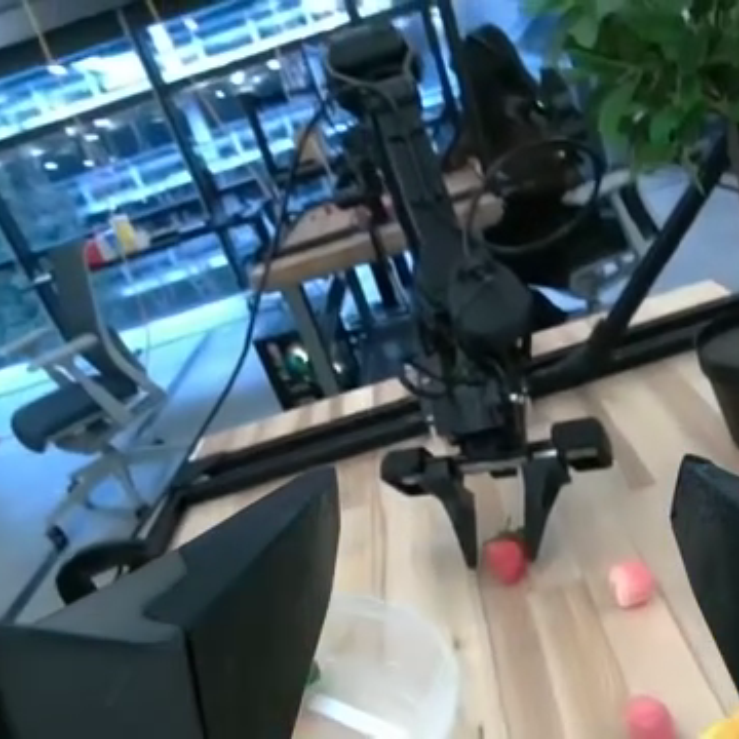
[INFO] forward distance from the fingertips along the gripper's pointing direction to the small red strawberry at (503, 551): 33.7 cm
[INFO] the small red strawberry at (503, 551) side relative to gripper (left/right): right
